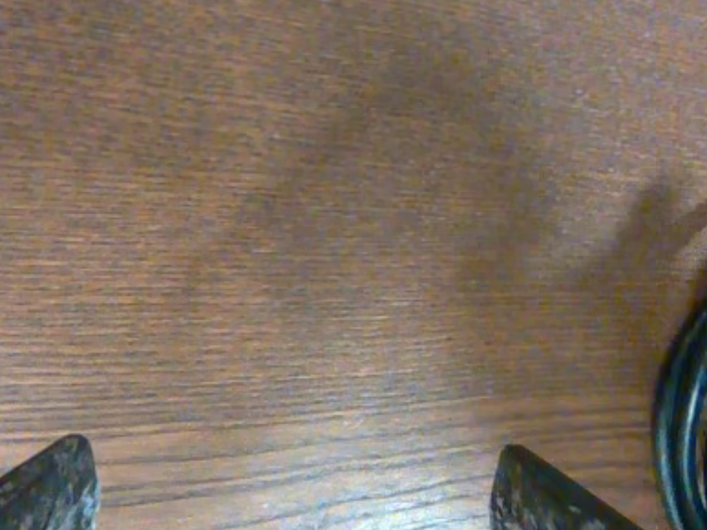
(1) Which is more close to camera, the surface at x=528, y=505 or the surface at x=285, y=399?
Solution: The surface at x=528, y=505
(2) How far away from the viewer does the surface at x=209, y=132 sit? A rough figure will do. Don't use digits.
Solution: One hundred forty-four millimetres
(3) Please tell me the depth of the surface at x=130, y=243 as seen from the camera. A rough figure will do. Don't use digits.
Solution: One hundred thirty-nine millimetres
